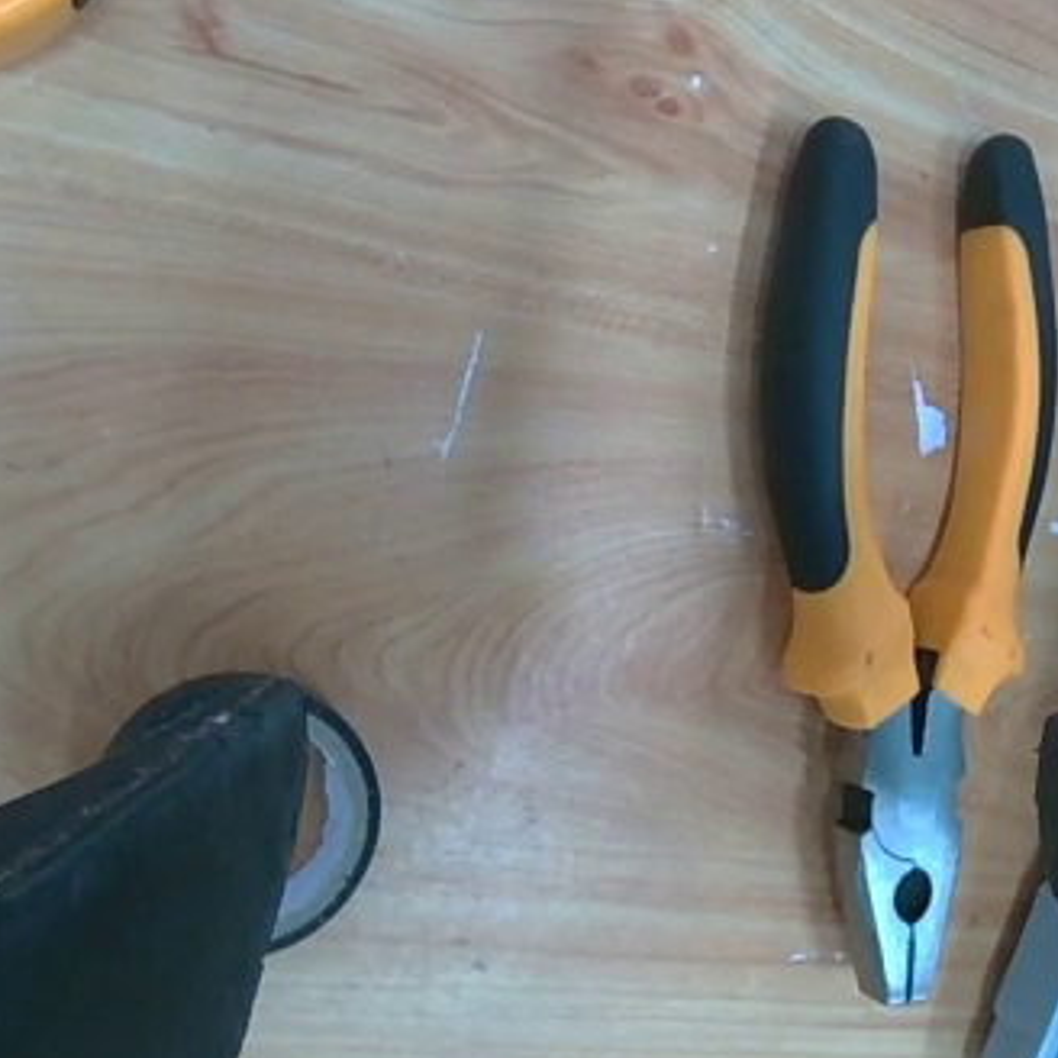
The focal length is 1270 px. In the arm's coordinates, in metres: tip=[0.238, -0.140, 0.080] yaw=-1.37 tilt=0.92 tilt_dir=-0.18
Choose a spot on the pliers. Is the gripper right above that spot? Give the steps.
Pliers: pixel (898, 672)
Spot straight below the gripper: (486, 660)
Offset right in the image ≈ 0.070 m
Offset up in the image ≈ -0.002 m
Image right, in the arm's axes = (cos(yaw), sin(yaw)) = (cos(-1.37), sin(-1.37)) = (0.199, -0.980)
Image up, in the arm's axes = (-sin(yaw), cos(yaw)) = (0.980, 0.199)
Move = offset right · image right + offset up · image up = 0.070 · (0.199, -0.980) + (-0.002) · (0.980, 0.199) = (0.012, -0.069) m
Target = tip + move = (0.238, -0.140) + (0.012, -0.069) = (0.250, -0.209) m
Length of the move = √(0.012² + (-0.069)²) = 0.070 m
Lined up (within 0.02 m)? 0.070 ≥ 0.02, so no
